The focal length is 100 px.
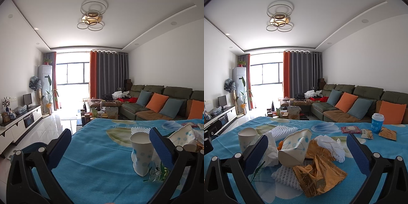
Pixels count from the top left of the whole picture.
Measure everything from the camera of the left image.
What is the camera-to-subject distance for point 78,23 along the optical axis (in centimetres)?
162.1

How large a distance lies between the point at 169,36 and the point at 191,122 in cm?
231.3

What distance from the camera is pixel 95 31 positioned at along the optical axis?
2.084m

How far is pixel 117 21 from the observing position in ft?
5.205

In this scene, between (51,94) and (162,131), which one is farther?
(51,94)

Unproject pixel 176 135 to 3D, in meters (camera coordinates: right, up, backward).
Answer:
(0.191, -0.090, -0.186)

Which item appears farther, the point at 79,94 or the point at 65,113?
the point at 79,94

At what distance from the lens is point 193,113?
90.2 cm

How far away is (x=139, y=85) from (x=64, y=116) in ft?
8.055

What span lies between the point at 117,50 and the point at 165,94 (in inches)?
108.62

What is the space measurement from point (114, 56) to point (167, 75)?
240.0 cm

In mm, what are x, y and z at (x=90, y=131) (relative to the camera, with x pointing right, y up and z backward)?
(-47, -115, -361)

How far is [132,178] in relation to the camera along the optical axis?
14.2 centimetres

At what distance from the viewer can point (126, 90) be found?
3505 millimetres

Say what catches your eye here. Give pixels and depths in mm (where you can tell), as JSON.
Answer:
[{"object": "upright dotted paper cup", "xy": [141, 154], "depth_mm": 149}, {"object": "TV cabinet", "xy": [15, 125]}, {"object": "green snack wrapper", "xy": [156, 171], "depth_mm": 136}]

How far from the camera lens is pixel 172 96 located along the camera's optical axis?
148.9 cm

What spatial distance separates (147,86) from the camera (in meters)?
2.350
